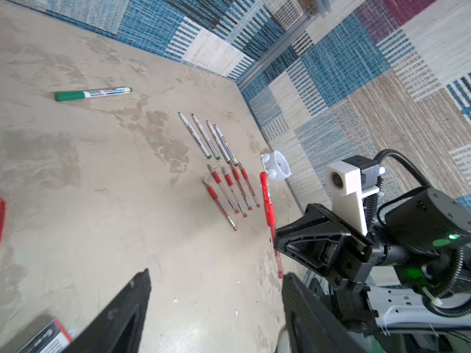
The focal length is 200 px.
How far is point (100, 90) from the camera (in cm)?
35.5
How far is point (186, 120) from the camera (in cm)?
50.0
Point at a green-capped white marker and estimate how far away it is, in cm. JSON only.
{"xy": [76, 94], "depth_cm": 32.0}
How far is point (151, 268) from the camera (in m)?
0.298
